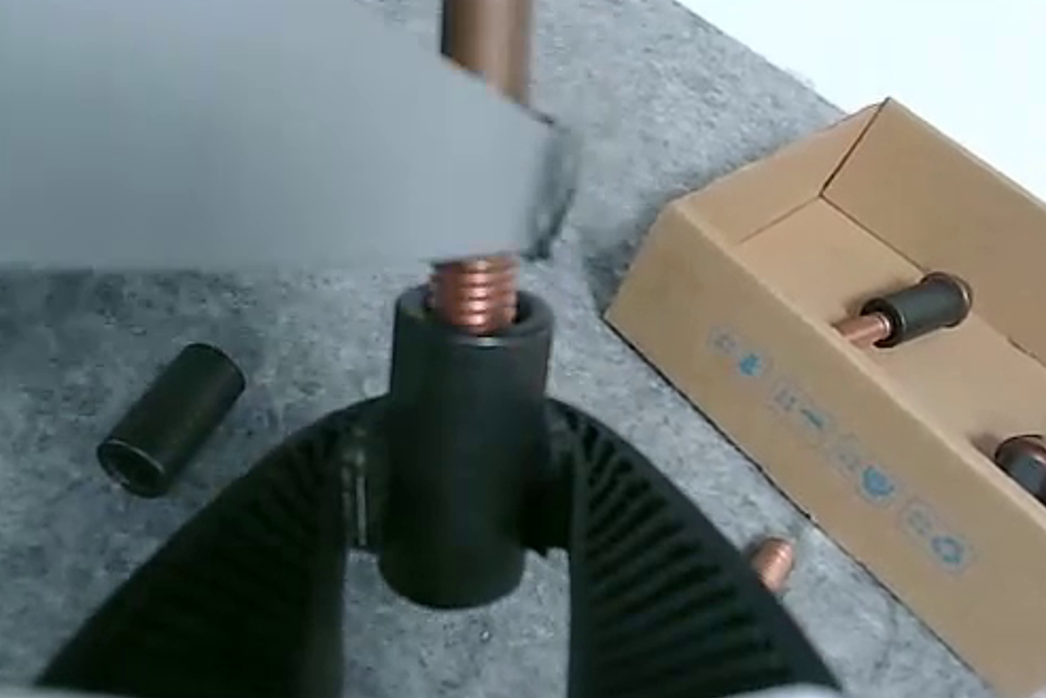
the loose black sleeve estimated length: 3.7 centimetres
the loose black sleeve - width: 1.8 centimetres
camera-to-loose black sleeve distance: 21.8 centimetres
